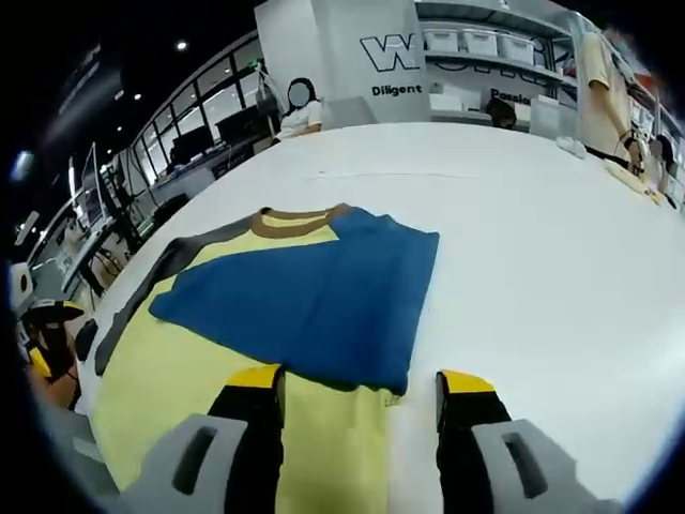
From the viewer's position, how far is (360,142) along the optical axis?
1.787 feet

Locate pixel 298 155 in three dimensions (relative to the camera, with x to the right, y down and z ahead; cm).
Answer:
(-16.2, -31.8, 57.0)

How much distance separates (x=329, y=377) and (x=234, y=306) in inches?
4.37

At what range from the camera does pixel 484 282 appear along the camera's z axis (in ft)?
0.516

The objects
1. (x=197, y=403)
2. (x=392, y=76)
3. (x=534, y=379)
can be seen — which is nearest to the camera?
(x=534, y=379)

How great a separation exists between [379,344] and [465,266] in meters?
0.099

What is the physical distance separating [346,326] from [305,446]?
0.274 ft

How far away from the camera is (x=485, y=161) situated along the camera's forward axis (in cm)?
34.7

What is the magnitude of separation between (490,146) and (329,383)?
0.597m

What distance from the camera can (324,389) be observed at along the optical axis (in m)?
0.120

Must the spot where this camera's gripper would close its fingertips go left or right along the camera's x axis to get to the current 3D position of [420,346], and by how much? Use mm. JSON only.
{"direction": "right", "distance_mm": 29}

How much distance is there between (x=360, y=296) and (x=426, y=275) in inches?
2.12

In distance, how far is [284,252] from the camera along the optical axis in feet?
0.734

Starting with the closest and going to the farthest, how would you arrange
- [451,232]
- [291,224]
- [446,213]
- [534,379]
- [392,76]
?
[534,379]
[451,232]
[446,213]
[291,224]
[392,76]

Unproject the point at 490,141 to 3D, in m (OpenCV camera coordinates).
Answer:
(0.368, -0.343, 0.462)

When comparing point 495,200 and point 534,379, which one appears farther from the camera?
point 495,200

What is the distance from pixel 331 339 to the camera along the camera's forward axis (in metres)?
0.143

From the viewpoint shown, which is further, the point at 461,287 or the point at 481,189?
the point at 481,189

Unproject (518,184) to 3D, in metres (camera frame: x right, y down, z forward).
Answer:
(0.254, -0.130, 0.267)

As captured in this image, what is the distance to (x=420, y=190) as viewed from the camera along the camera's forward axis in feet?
0.929

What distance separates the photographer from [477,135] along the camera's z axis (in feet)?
1.693

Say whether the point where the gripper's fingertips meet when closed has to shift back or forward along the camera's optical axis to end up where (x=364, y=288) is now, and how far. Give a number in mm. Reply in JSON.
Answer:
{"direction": "forward", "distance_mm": 43}

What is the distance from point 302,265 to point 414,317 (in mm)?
112

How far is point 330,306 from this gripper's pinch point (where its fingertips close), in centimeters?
5.4

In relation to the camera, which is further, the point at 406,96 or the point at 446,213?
the point at 406,96

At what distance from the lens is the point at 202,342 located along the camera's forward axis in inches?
6.16

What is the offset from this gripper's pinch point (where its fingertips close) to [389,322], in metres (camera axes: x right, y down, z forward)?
(0.011, -0.019, 0.016)
